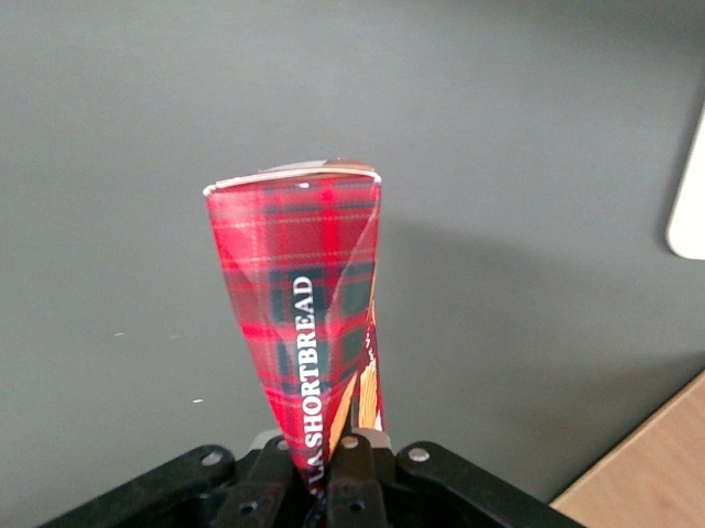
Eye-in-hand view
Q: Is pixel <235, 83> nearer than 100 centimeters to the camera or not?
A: Yes.
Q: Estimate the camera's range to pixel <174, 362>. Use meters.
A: ~0.621 meters.
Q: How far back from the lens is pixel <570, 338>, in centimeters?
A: ~56.3 centimeters.
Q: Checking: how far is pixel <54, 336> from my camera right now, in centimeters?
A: ~62.1 centimeters.
